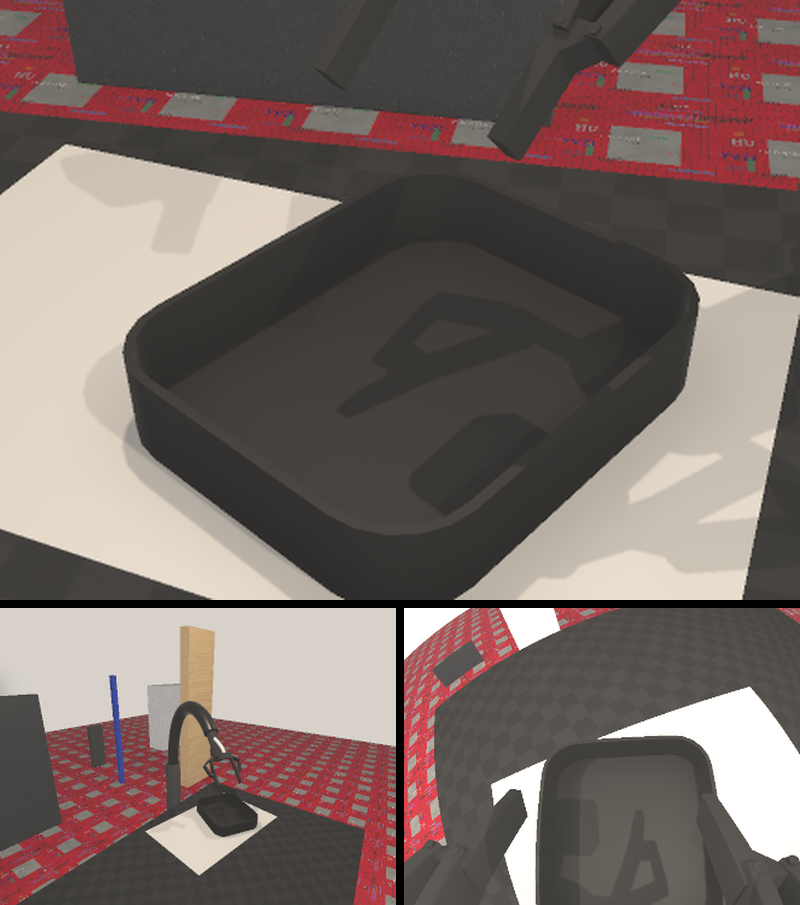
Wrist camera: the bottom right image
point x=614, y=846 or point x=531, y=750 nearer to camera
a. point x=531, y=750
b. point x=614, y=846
b.
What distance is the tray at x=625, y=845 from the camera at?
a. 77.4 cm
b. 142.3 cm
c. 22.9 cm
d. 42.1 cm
c.
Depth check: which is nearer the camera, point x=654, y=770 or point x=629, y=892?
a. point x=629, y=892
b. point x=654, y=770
a.
